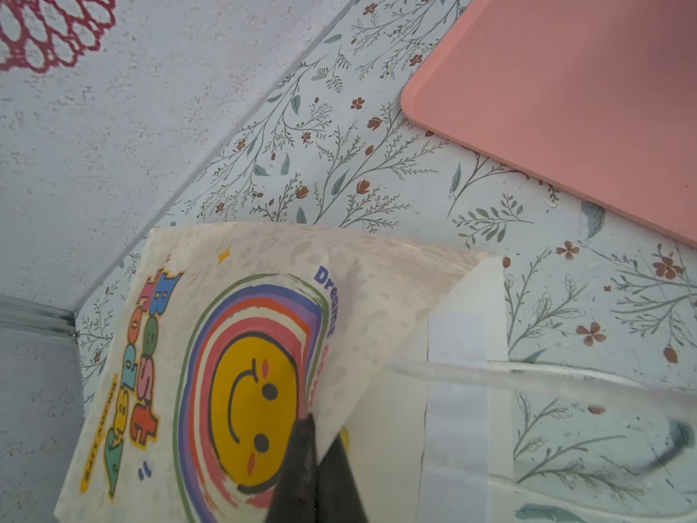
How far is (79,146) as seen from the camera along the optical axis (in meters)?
0.378

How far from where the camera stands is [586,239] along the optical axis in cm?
24.5

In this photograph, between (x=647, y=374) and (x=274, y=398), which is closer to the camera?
(x=274, y=398)

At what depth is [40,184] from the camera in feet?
1.232

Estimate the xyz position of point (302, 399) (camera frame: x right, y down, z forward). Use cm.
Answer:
(-1.5, 3.9, 9.7)

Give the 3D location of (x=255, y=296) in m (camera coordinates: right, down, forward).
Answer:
(-0.039, 0.013, 0.129)

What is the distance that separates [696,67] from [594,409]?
0.232m

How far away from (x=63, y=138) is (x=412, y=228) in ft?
1.418

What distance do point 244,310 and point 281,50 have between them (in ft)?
1.503

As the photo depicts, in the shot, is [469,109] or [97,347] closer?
[469,109]

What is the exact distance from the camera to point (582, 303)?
234mm

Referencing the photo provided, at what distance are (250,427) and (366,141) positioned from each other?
0.306 m

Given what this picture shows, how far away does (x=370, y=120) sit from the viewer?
0.359 metres

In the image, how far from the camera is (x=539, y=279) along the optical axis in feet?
0.812

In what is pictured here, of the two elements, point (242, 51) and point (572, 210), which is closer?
point (572, 210)

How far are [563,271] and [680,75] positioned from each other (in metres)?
0.153

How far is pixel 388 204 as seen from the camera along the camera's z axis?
1.036 feet

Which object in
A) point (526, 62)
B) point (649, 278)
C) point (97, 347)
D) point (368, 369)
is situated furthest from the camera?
point (97, 347)

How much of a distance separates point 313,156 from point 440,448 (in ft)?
0.969

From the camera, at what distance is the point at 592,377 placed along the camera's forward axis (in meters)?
0.219

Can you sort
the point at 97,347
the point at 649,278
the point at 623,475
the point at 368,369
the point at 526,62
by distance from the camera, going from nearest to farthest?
the point at 368,369 < the point at 623,475 < the point at 649,278 < the point at 526,62 < the point at 97,347

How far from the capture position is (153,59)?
0.373m

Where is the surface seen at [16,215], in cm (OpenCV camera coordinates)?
(-43.9, -5.7, 38.0)
